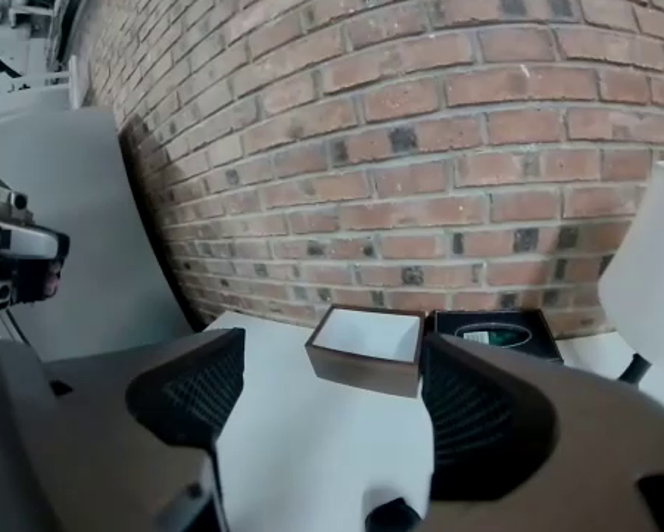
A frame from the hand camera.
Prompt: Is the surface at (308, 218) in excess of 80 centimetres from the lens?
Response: no

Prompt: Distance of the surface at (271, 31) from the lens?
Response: roughly 25.3 centimetres

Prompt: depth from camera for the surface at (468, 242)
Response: roughly 32.9 centimetres

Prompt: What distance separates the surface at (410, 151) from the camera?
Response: roughly 29.2 centimetres

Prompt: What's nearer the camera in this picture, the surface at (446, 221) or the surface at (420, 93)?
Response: the surface at (420, 93)

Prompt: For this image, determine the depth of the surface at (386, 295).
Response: roughly 44.6 centimetres

